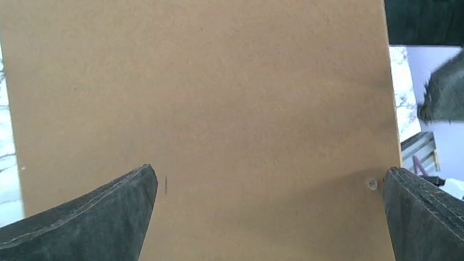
Does reaching the brown backing board at (192, 28) mean moving the hand left or right? Reply in plain English. With respect to the fingers, the brown backing board at (192, 28) is located on the left.
What forward distance along the gripper's axis separates the fingertips from the brown backing board at (192, 28)? Roughly is fine. Reply in plain English. Depth-wise, along the approach, the brown backing board at (192, 28) lies in front of the fingers by 0.07m.
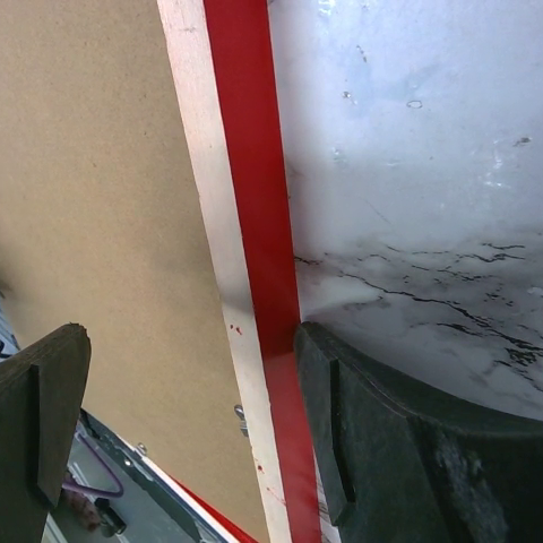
Does reaching the brown backing board at (42, 108) mean moving the hand left or right? Reply in plain English. With respect to the fingers, the brown backing board at (42, 108) is located on the left.
What forward distance along the gripper's axis separates the fingertips from the brown backing board at (42, 108)? Roughly is fine. Reply in plain English. Depth-wise, along the approach, the brown backing board at (42, 108) lies in front of the fingers by 0.09m.
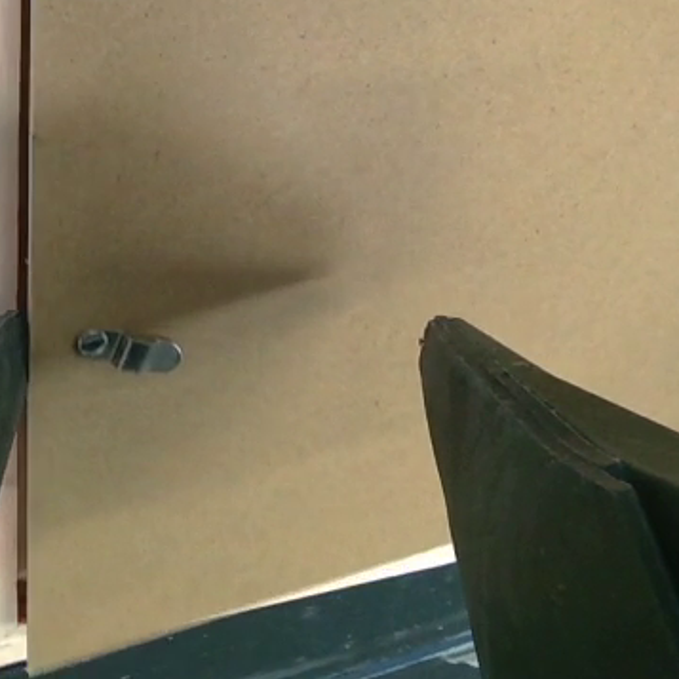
Does reaching the brown backing board at (499, 54) mean moving the hand left or right? Reply in plain English. With respect to the fingers, the brown backing board at (499, 54) is located on the right.
What forward distance along the gripper's axis separates the fingertips from the brown backing board at (499, 54)? Roughly is fine. Reply in plain English. Depth-wise, along the approach, the brown backing board at (499, 54) lies in front of the fingers by 0.07m.
